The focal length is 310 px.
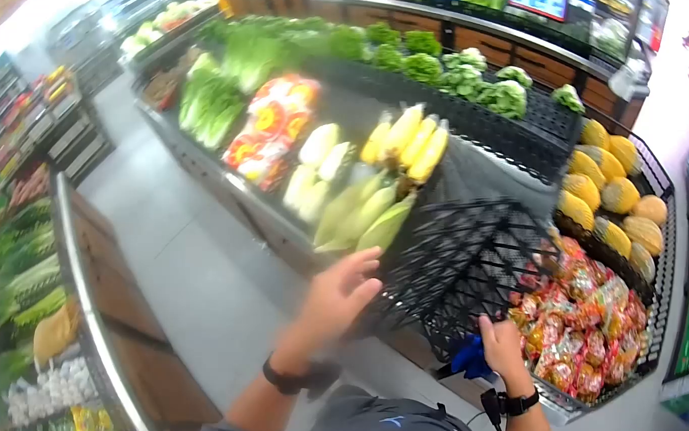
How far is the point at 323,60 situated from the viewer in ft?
4.17

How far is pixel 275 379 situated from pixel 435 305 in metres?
0.36

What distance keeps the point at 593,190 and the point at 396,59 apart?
981 mm

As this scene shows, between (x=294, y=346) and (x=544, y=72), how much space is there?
8.390ft

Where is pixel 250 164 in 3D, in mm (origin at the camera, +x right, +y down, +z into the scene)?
(-346, -187, 1098)

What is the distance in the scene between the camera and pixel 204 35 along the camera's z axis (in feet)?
6.04

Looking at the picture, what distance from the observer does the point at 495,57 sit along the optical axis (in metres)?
2.17

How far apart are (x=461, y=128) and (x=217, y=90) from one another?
1.03 metres

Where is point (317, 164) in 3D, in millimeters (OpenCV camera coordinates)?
(-95, -179, 1086)

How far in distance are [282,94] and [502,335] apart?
111.8 cm

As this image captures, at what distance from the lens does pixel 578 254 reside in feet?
2.59

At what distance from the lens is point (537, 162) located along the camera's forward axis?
32.72 inches

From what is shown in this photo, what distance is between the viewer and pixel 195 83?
1348mm

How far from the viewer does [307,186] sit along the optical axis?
102.4 centimetres

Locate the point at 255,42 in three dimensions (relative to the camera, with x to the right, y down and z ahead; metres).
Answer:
(-0.400, -0.794, 1.219)

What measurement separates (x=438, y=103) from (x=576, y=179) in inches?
24.36

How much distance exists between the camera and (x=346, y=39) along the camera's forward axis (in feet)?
4.19

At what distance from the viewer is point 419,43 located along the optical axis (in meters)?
1.33
